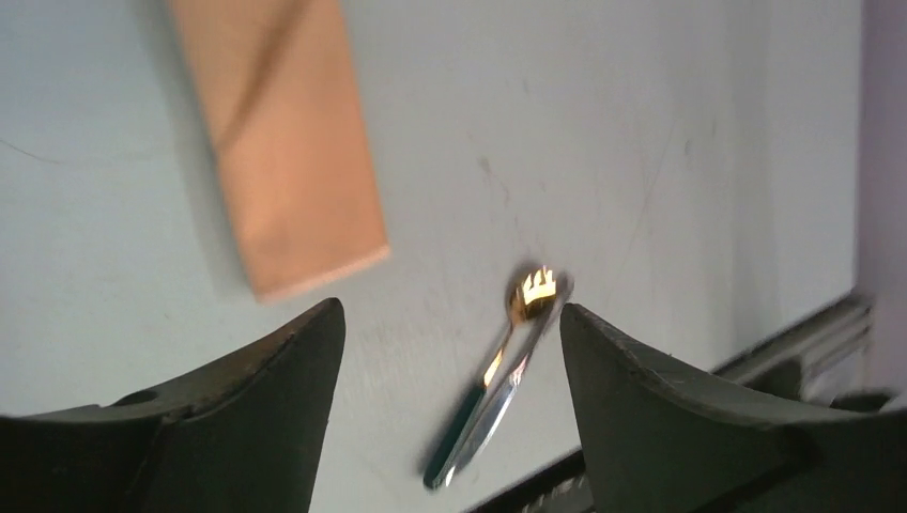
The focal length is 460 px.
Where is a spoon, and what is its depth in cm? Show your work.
Location: (531, 298)
Edge pixels: (423, 477), (547, 269)
Size in the image = sqrt((547 - 423)^2 + (477 - 269)^2) = 242 px
Physical size ≈ 18.7 cm
Depth = focal length * physical size / size in the image = 460 * 18.7 / 242 = 35.5 cm
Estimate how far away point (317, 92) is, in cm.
25.5
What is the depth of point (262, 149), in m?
0.24
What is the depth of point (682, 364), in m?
0.09
